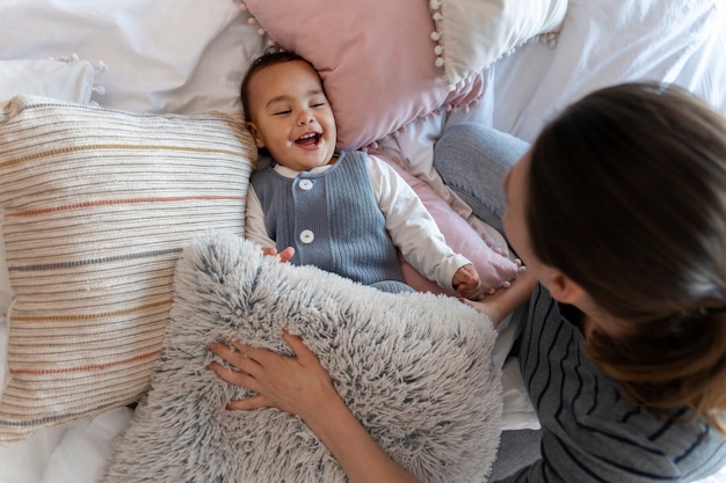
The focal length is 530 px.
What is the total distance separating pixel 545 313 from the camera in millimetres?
875

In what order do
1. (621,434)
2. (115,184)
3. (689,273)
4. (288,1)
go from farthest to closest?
(288,1)
(115,184)
(621,434)
(689,273)

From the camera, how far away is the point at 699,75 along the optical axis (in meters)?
1.19

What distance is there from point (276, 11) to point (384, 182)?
1.32ft

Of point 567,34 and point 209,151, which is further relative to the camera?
point 567,34

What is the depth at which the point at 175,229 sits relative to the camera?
2.87 feet

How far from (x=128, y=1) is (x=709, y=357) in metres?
1.12

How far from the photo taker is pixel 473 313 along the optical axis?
2.94 ft

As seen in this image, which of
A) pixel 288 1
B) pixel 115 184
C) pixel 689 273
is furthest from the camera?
pixel 288 1

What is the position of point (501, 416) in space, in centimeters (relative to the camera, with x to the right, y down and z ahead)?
(23, 29, 90)

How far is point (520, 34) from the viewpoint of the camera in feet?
3.54

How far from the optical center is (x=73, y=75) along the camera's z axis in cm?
94

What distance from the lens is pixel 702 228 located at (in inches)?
20.4

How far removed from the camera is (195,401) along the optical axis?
86 centimetres

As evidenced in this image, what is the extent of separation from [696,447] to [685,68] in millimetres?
911

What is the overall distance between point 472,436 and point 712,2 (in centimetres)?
106

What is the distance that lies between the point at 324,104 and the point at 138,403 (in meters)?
0.66

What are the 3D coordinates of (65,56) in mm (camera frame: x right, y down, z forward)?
(-560, -350, 1004)

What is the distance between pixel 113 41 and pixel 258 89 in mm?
286

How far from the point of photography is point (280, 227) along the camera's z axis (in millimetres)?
1050

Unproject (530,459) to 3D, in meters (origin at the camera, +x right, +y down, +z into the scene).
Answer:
(0.36, 0.47, 1.14)

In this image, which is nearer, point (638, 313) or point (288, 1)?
point (638, 313)

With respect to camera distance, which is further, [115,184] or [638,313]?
[115,184]
